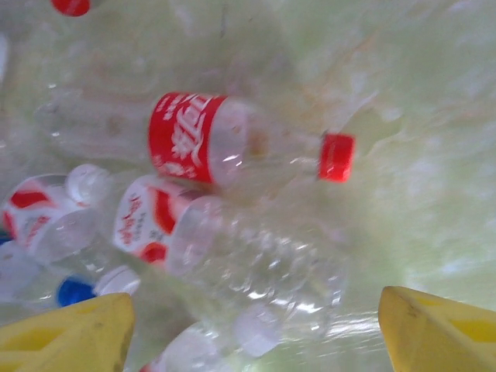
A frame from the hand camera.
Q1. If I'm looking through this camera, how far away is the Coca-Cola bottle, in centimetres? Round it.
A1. ~19 centimetres

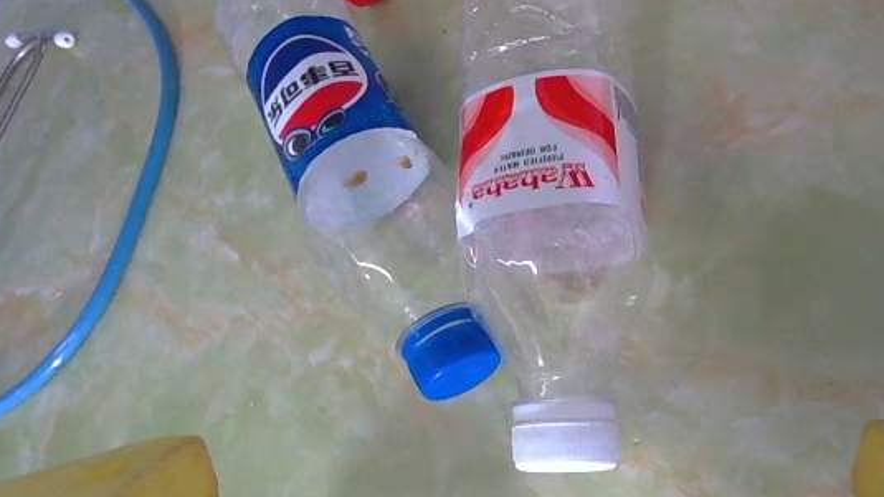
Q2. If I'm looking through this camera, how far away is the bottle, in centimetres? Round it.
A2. ~20 centimetres

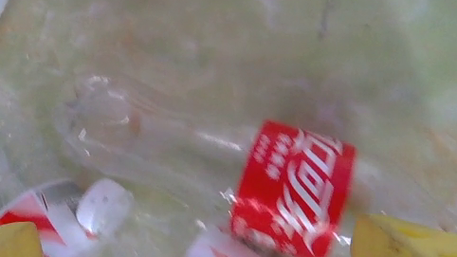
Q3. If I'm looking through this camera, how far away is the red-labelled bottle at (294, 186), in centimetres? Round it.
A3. ~16 centimetres

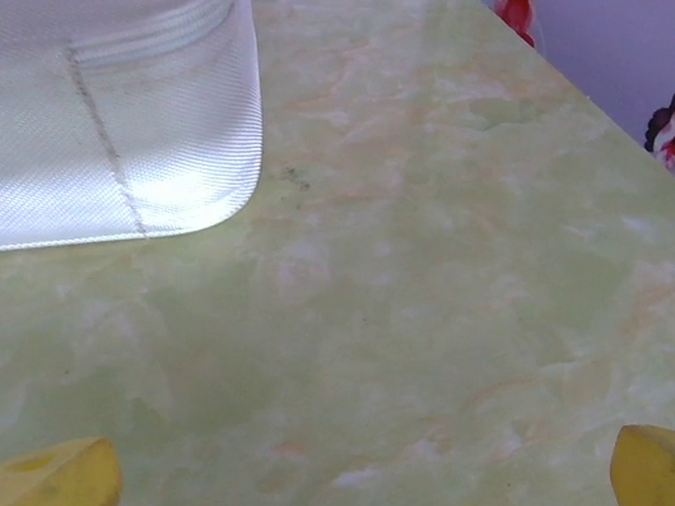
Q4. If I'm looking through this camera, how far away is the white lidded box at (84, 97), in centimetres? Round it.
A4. ~16 centimetres

